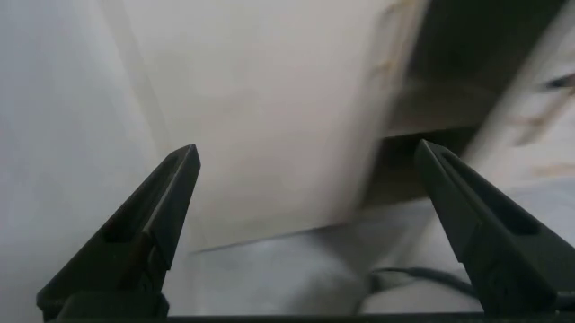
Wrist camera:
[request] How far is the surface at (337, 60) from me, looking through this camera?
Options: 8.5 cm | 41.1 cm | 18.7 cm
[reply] 41.1 cm
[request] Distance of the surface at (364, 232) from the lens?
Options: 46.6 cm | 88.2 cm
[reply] 88.2 cm
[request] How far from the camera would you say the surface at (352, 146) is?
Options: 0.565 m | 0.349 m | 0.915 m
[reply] 0.565 m
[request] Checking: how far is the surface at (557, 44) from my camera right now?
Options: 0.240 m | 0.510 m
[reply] 0.510 m
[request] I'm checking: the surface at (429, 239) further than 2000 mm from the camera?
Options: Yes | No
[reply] No
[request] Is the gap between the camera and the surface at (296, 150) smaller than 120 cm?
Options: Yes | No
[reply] Yes
